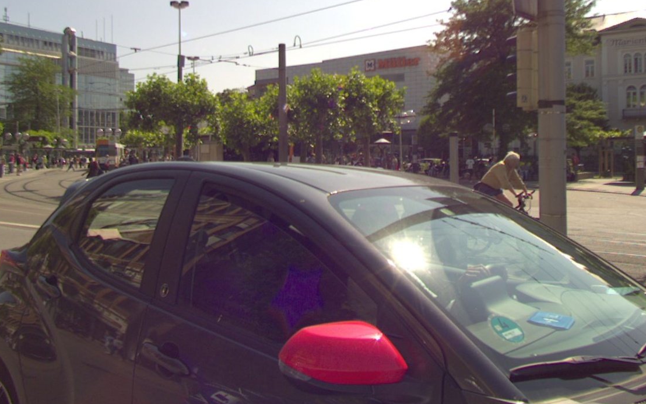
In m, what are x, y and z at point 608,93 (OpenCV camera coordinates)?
(31.51, -11.74, 64.83)

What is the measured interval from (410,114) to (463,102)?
1713cm

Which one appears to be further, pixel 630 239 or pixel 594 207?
pixel 594 207

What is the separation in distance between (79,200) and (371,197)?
38.6 feet

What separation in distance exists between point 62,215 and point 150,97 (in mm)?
12386

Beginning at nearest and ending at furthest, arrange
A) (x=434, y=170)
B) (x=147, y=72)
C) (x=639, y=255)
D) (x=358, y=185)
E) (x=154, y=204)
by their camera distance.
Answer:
(x=639, y=255) < (x=154, y=204) < (x=147, y=72) < (x=358, y=185) < (x=434, y=170)

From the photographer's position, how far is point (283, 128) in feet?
76.0

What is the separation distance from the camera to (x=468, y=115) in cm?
4352

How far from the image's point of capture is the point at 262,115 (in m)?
26.1

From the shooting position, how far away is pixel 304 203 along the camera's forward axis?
20445mm

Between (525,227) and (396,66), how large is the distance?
72111mm

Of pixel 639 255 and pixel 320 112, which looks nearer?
pixel 639 255

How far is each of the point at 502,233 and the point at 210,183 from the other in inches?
932

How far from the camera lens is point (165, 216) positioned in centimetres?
1651

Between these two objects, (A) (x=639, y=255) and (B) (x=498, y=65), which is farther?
(B) (x=498, y=65)

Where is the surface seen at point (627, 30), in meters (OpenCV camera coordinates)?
(33.09, -18.24, 63.29)

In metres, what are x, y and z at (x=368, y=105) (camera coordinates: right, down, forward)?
(1.89, -3.93, 24.05)

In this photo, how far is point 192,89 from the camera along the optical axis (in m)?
27.0

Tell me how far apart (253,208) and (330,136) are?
4.31 m

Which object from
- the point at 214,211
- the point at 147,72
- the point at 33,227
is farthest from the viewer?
the point at 147,72

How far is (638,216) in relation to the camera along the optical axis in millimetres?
16201

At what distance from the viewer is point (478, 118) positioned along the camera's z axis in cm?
4199

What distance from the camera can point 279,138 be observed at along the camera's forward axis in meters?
26.3
